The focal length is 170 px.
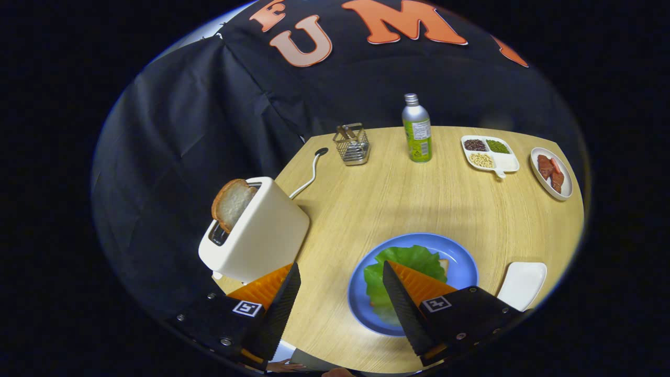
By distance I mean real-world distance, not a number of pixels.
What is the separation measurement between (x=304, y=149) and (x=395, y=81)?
19.83 inches

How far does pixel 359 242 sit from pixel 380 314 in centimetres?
16.4

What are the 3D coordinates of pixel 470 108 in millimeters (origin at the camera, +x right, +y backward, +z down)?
(455, -384, -346)

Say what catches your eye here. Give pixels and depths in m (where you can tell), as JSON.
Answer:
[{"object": "leafy greens", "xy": [405, 262]}, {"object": "worktop", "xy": [419, 199], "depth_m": 0.333}, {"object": "blue plate", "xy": [463, 267], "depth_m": 0.187}, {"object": "toaster", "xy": [261, 235], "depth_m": 0.266}, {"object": "bread slice", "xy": [230, 201], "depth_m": 0.238}]

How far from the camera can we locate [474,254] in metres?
0.204

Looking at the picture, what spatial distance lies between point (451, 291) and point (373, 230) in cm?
25.4

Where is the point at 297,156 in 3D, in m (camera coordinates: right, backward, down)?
(-0.178, -0.696, -0.186)

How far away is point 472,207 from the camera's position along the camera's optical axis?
10.30 inches

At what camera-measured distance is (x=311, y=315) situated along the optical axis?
236mm

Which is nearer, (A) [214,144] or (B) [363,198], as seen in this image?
(B) [363,198]

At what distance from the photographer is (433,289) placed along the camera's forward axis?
0.269 ft

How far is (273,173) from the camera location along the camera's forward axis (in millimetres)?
966

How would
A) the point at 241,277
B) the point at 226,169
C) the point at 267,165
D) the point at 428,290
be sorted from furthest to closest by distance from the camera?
the point at 267,165, the point at 226,169, the point at 241,277, the point at 428,290

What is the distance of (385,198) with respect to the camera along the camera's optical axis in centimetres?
37.1

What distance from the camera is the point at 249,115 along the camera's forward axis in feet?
2.525

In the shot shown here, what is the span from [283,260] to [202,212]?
663 mm

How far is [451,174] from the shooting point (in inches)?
13.29

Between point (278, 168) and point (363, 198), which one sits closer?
point (363, 198)
